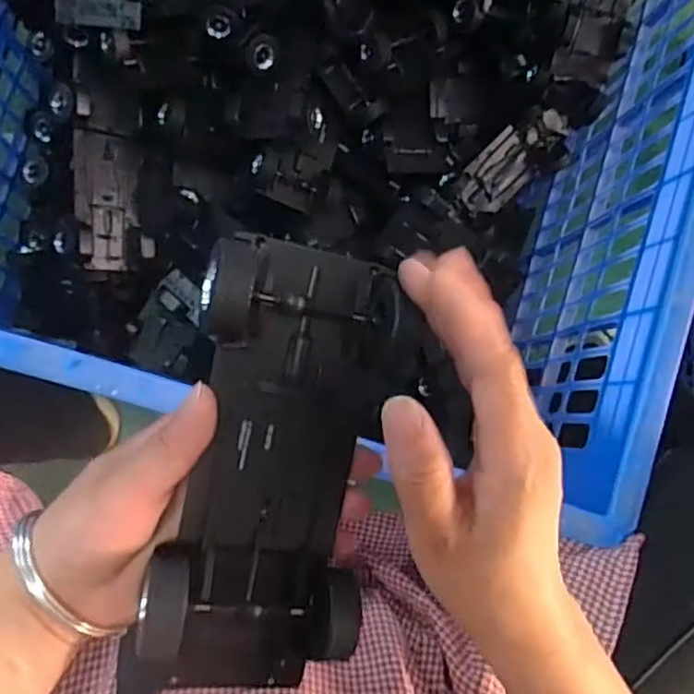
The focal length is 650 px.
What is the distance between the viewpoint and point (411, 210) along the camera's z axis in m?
0.667

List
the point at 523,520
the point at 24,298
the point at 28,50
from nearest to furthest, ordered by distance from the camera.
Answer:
1. the point at 523,520
2. the point at 28,50
3. the point at 24,298

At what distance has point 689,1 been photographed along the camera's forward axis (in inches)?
23.47

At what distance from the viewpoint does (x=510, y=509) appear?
22.9cm

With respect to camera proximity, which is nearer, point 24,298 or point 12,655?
point 12,655

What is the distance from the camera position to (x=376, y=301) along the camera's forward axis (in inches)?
11.14

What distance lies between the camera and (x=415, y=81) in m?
0.670

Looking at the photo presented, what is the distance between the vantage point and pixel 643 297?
50.5 centimetres

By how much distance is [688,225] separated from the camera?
0.488m

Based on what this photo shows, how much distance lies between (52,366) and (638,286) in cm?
43.3

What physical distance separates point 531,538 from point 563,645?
59mm

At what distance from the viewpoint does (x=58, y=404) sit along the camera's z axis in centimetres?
58.2

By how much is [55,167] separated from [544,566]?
0.590 m

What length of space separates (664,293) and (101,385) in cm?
40.4

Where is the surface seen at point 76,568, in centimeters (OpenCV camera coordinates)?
(-10.7, 8.7, 25.7)

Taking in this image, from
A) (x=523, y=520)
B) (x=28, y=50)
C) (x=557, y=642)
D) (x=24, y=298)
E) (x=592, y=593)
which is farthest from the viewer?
(x=24, y=298)

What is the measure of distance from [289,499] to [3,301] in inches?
23.79

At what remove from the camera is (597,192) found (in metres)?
0.659

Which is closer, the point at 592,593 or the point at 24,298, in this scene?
the point at 592,593

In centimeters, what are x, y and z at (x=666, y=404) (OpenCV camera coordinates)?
(22.9, 4.1, 46.7)

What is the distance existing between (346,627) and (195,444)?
0.104 m

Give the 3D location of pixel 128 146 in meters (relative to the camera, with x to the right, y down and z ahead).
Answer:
(-0.219, -0.201, 0.654)

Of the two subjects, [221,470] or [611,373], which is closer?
[221,470]
